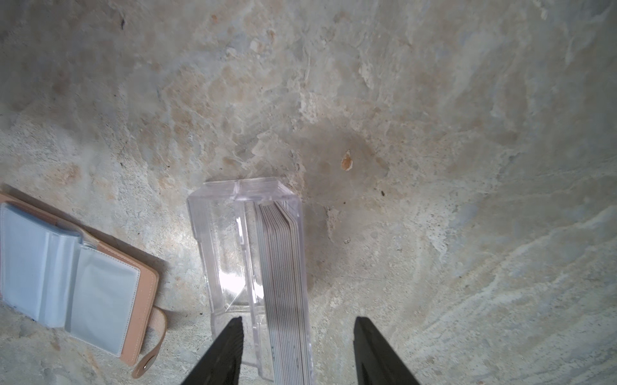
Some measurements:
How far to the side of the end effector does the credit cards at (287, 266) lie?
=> left by 0.6 cm
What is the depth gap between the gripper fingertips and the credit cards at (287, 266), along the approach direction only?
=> roughly 1.5 cm
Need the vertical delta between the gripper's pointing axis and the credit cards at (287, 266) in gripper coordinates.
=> up by 1.9 cm
